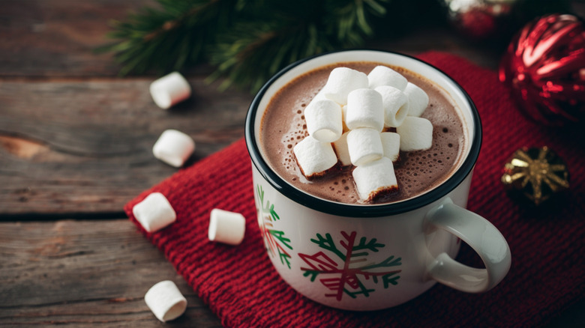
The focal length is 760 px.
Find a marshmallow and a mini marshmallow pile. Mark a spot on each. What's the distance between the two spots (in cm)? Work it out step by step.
Marshmallow: pixel (375, 179), depth ≈ 29.8 cm
Mini marshmallow pile: pixel (364, 127), depth ≈ 30.1 cm
Gap in the image plane ≈ 2.1 cm
Depth gap = 30.1 − 29.8 = 0.3 cm
Total distance = √(gap in the image plane² + depth gap²) = √(2.1² + 0.3²) = 2.1 cm
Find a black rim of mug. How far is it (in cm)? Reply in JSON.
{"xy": [359, 207], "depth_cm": 28.8}
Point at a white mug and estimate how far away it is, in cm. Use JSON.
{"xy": [373, 232], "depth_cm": 29.8}
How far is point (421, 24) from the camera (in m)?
0.52
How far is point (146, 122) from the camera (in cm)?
45.8
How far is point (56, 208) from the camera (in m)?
0.41
